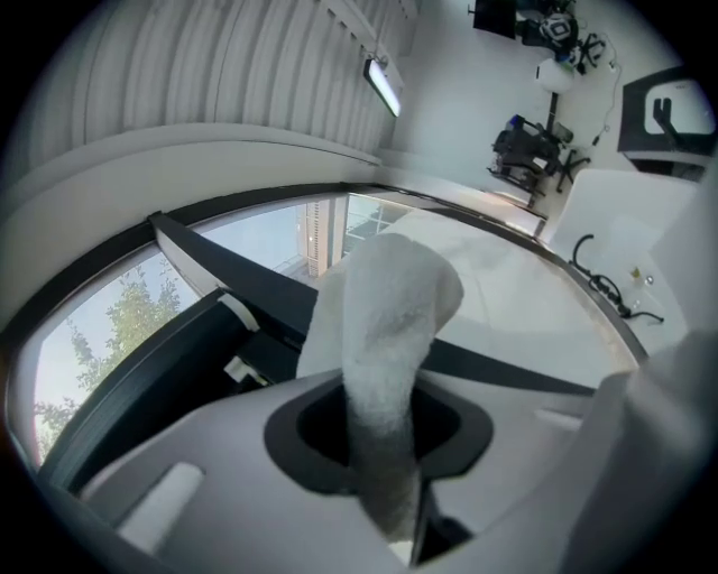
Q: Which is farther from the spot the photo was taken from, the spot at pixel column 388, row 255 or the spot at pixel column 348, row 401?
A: the spot at pixel column 388, row 255
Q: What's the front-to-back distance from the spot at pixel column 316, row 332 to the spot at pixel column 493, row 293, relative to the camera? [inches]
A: 12.2 inches
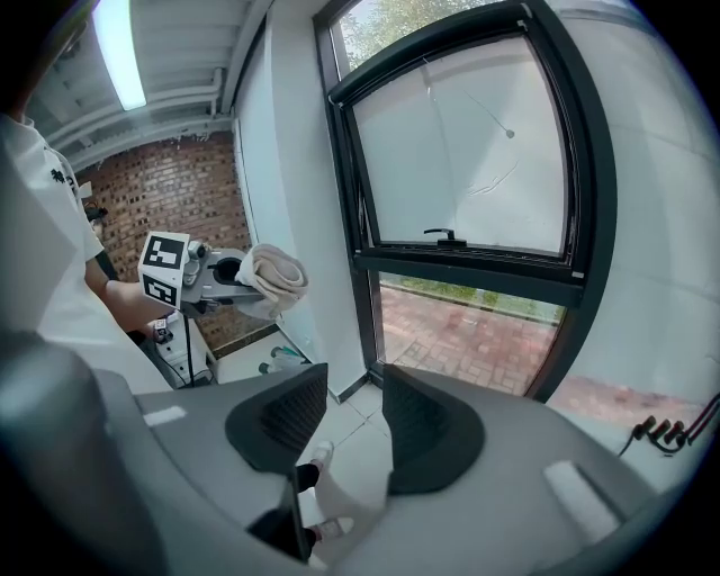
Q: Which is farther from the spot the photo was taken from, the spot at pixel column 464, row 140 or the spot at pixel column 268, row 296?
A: the spot at pixel column 464, row 140
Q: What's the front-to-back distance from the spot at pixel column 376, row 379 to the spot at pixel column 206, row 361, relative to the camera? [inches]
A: 10.4 inches
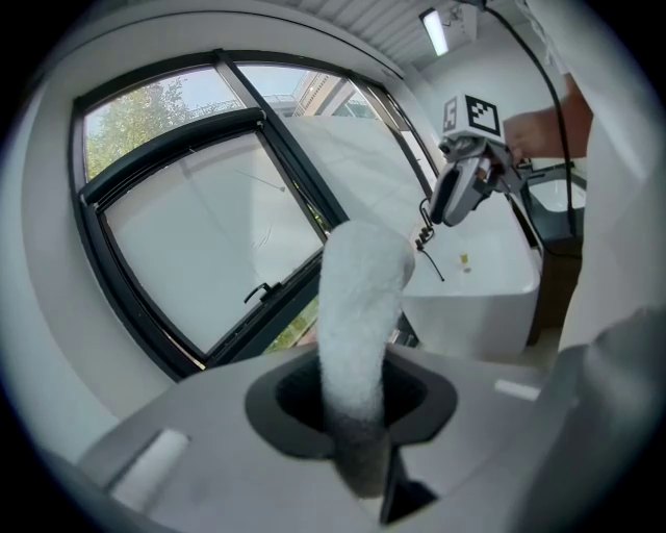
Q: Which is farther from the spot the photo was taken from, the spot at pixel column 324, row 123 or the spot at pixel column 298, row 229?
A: the spot at pixel column 324, row 123
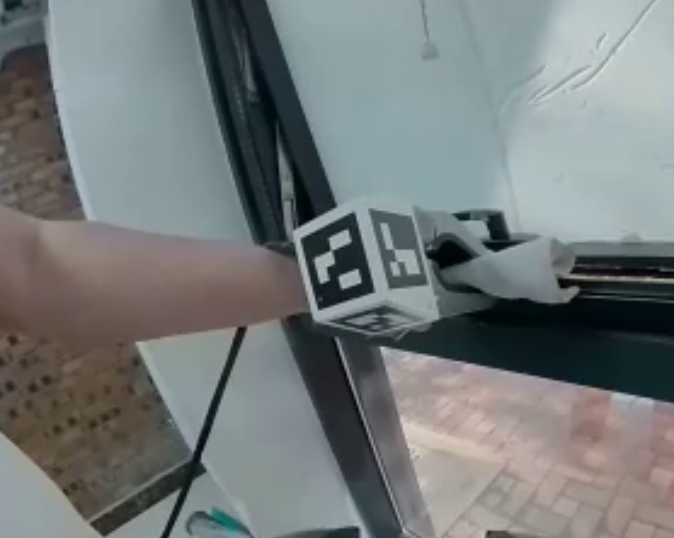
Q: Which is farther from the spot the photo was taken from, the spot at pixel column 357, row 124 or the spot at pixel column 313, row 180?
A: the spot at pixel column 313, row 180
